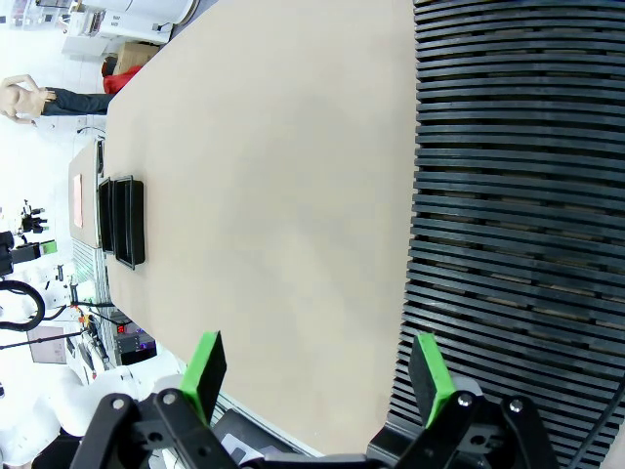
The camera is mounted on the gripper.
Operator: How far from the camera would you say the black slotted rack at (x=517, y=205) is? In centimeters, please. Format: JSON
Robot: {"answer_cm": 18.4}
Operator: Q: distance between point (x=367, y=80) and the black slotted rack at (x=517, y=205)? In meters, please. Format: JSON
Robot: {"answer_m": 0.165}
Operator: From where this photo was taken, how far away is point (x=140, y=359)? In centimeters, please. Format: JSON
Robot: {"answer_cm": 204.2}
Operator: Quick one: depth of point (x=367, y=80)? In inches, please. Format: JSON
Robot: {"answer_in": 10.8}
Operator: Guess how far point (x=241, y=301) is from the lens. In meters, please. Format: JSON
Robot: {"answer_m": 0.428}
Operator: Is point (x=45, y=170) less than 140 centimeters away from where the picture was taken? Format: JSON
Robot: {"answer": false}
